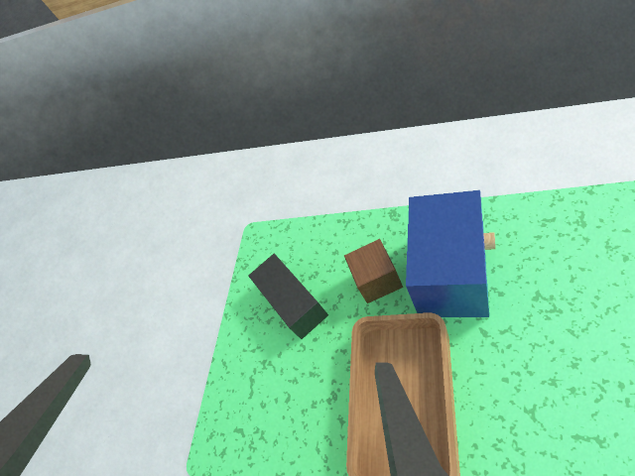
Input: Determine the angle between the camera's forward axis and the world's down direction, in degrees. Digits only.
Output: 39
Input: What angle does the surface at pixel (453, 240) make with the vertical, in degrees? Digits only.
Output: 90
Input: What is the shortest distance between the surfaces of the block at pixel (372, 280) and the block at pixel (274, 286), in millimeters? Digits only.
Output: 48
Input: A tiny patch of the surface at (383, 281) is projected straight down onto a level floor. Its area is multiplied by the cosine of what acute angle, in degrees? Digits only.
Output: 89
